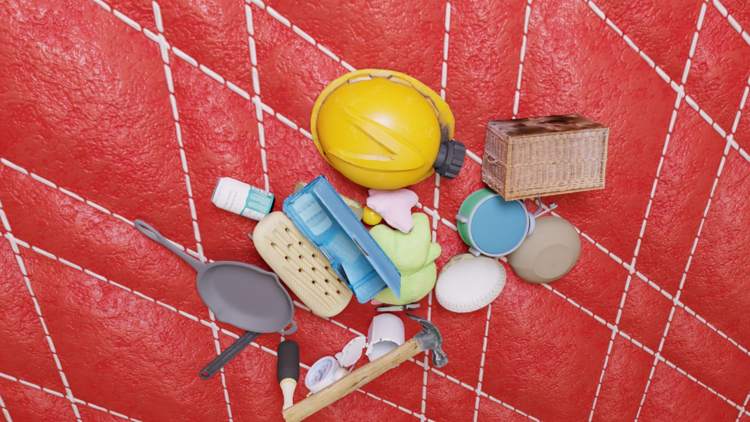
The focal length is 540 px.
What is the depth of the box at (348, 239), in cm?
89.2
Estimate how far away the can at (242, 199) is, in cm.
93.5
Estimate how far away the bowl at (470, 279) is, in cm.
107.2
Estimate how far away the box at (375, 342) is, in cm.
107.9
